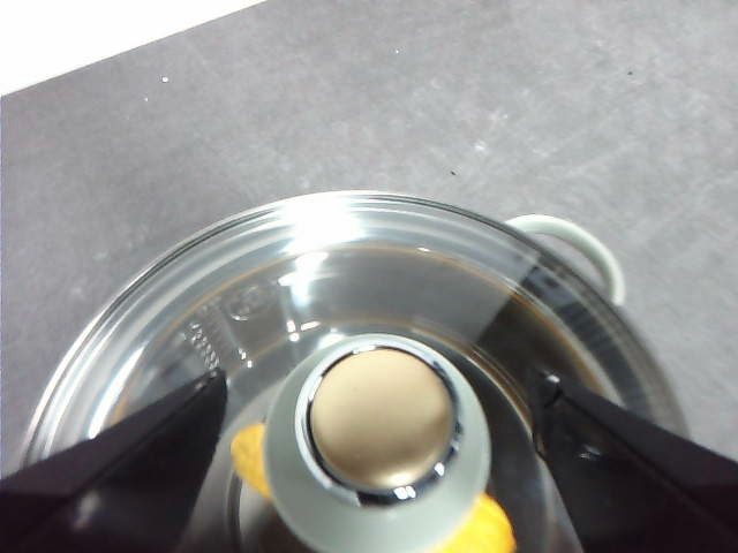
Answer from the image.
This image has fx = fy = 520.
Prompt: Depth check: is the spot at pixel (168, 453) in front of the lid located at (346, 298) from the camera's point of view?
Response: yes

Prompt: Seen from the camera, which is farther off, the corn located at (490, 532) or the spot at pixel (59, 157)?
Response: the spot at pixel (59, 157)

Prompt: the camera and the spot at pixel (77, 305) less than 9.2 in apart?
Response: no

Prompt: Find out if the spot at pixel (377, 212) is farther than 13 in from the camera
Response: no

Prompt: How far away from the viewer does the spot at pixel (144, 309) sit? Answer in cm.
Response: 21.9 cm

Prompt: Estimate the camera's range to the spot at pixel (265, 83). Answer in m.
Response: 0.488 m

